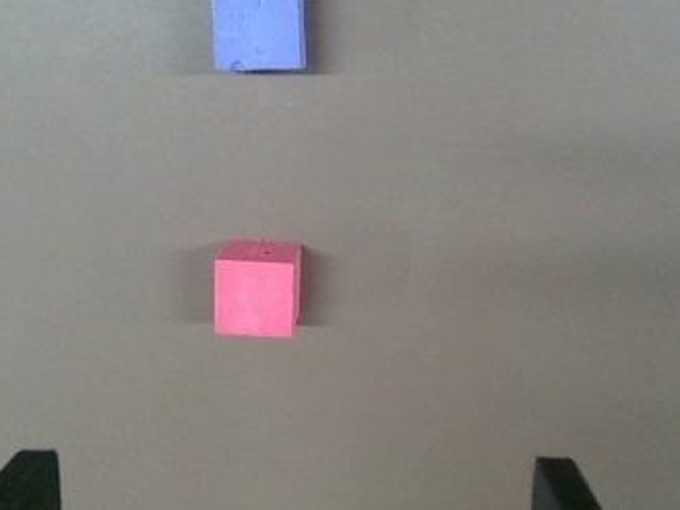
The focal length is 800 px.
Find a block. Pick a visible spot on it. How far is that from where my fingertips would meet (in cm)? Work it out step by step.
Where the fingertips would meet: at (297, 503), depth ≈ 16.4 cm
Block: at (255, 273), depth ≈ 60.1 cm
Ahead = object depth - fingertip depth = 60.1 - 16.4 = 43.7 cm
Right of the fingertips ≈ -5.9 cm
Down from the fingertips ≈ -0.8 cm
Total distance = √(ahead² + right² + down²) = √(43.7² + (-5.9)² + (-0.8)²) = 44.1 cm
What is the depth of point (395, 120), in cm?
63.5
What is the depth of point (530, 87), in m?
0.627
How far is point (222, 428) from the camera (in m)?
0.687
